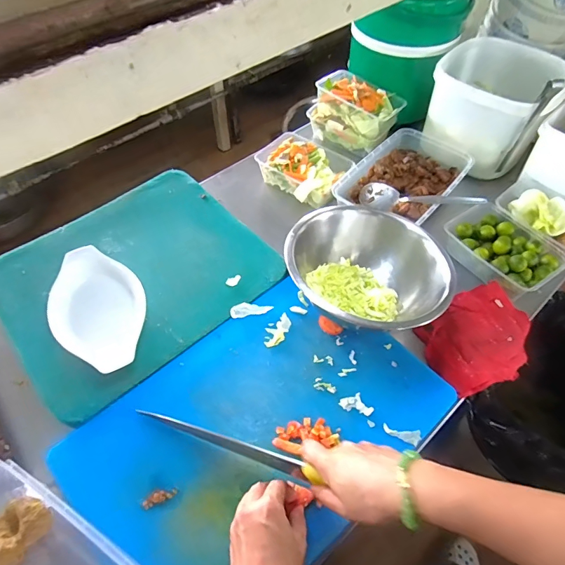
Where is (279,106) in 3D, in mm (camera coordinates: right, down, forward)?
(-16, -900, 2076)

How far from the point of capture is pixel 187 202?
0.735 m

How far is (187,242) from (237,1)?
1.831ft

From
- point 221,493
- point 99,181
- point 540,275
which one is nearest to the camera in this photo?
point 221,493

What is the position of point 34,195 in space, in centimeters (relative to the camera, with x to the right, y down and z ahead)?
(-106.0, -37.0, 173.9)

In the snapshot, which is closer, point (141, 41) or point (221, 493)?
point (141, 41)

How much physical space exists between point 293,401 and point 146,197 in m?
0.461

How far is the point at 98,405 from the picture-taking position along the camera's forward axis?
52.6cm

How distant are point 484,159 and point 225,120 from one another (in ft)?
5.072

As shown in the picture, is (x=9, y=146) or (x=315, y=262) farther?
(x=315, y=262)

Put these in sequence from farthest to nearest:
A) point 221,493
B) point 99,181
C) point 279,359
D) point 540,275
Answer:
point 99,181 → point 540,275 → point 279,359 → point 221,493

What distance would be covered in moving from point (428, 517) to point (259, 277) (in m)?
0.403

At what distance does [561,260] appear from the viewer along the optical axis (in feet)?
2.093

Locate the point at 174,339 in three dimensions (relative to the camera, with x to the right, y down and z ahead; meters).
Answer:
(-0.154, 0.082, 0.583)

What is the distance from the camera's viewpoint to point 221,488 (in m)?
0.476

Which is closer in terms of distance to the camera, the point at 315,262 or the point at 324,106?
the point at 315,262

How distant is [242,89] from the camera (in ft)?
6.569

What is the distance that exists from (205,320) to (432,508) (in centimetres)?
38.5

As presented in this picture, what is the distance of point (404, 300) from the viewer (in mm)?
630

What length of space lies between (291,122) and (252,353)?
130.8 centimetres

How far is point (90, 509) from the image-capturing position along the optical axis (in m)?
0.456

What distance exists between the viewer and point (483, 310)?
630 millimetres

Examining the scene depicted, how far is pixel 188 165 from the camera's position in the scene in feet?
6.723
